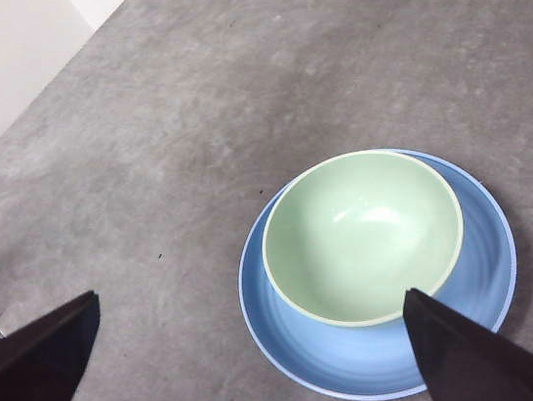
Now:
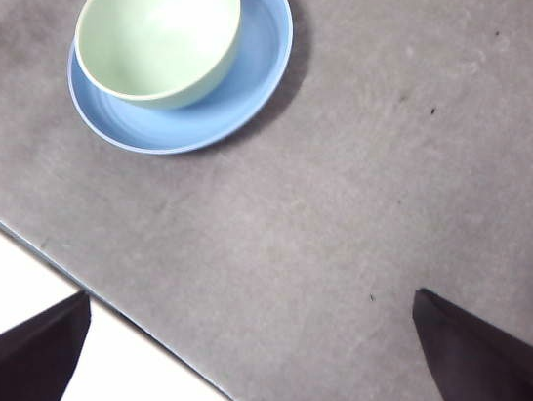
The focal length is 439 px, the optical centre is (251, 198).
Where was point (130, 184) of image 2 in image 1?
[189, 361]
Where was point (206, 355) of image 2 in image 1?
out of view
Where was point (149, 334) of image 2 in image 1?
out of view
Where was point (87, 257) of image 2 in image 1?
out of view
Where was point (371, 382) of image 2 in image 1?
out of view
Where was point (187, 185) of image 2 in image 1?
[244, 360]
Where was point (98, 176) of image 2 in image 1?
[159, 353]
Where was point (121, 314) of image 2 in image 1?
out of view
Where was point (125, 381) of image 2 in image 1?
out of view
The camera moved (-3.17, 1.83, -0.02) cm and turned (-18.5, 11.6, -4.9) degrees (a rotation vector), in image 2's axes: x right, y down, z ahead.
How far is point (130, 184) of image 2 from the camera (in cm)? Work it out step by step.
In image 1: (189, 361)
Lens distortion: small
Without the rotation = (189, 361) rotated by (18.5, -11.6, 4.9) degrees = (93, 207)
Parallax in x = 93 − 130 = -37 px
Pixels from centre = 93 − 251 = -158 px
Depth = (focal length × move right − pixels from centre × move ahead) ÷ parallax = (439 × (-3.17) − (-158) × (-0.02)) ÷ (-37) = (-1391.63 − 3.16) ÷ (-37) = -1394.79 ÷ (-37) = 37.7 cm
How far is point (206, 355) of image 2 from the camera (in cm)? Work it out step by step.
In image 1: out of view, so can't triangulate
Depth by eye ≈ 31.8 cm
